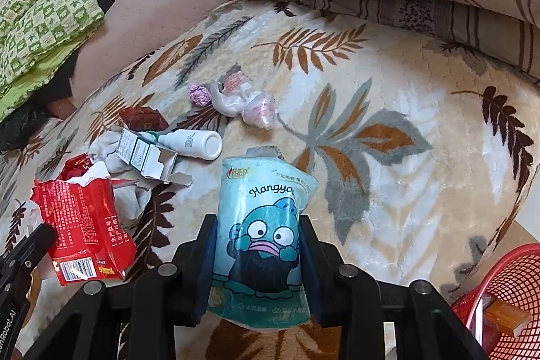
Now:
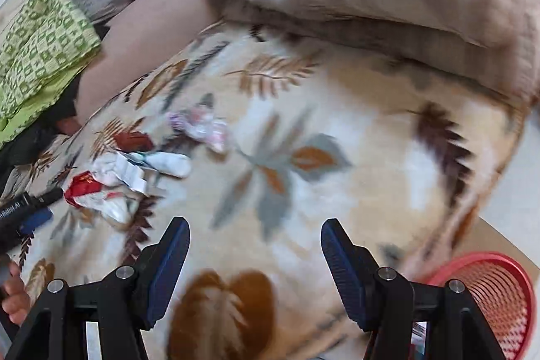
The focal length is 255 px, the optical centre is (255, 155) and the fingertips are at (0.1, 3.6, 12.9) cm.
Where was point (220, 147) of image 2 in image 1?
[267, 122]
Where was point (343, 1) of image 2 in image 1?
out of view
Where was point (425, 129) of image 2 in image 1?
[492, 113]
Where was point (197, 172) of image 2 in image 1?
[233, 154]
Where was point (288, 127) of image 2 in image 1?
[348, 102]
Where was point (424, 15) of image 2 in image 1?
out of view
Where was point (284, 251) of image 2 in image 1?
[366, 250]
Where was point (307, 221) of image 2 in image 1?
[390, 212]
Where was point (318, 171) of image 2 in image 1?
[395, 153]
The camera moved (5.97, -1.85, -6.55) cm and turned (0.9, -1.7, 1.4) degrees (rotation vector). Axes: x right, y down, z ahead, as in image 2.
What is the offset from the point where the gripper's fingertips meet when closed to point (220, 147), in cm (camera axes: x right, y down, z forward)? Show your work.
Same point in image 1: (267, 122)
Lens distortion: small
Corrected for the turn = (267, 122) rotated by (-0.9, 1.7, -1.4) degrees = (274, 126)
Shift in x = 274 − 220 = 54 px
Pixels from centre = 274 − 255 = 19 px
Depth = (focal length × move right − pixels from centre × move ahead) / shift = (255 × 5.97 − 19 × (-6.55)) / 54 = (1522.35 − (-124.45)) / 54 = 1646.8 / 54 = 30.5 cm
Right of the camera = (x − centre x) × depth / focal length = (220 − 255) × 30.5 / 255 = -4.2 cm
Down from the camera = (y − centre y) × depth / focal length = (147 − 155) × 30.5 / 255 = -1.0 cm
Offset = (right, down, depth) − fingertips = (-4.2, -1.0, 30.5) − (0.1, 3.6, 12.9) = (-4.3, -4.6, 17.6) cm
Would the fingertips close on that exact spot? no
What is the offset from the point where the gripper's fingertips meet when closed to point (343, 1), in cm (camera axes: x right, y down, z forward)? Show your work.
Same point in image 1: out of view, so can't triangulate
Depth ≈ 22.4 cm
Right of the camera ≈ 9.4 cm
Down from the camera ≈ -16.6 cm
Offset = (right, down, depth) − fingertips = (9.4, -16.6, 22.4) − (0.1, 3.6, 12.9) = (9.3, -20.2, 9.5) cm
Would the fingertips close on that exact spot? no
